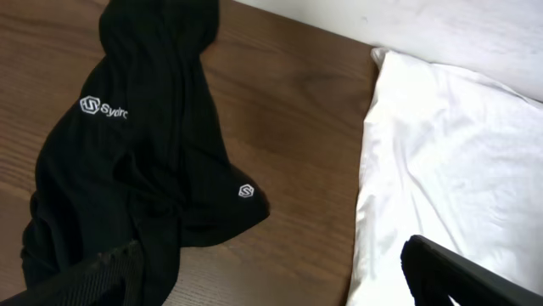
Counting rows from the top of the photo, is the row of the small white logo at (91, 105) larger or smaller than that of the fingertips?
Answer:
Smaller.
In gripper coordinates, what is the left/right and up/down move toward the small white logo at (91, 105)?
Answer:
22.6 cm to the left / 2.4 cm down.
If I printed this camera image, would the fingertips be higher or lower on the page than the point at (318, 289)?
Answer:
Higher.
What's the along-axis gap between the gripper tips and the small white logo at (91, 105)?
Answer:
25.9 cm.
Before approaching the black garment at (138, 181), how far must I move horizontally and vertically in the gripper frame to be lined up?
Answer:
14.6 cm to the left / 8.6 cm down.
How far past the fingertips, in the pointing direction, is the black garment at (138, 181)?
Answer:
18.3 cm.
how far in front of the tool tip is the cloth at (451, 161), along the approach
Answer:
27.9 cm.
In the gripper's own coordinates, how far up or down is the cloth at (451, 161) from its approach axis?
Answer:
11.3 cm down.
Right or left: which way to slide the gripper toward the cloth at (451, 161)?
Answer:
Right.
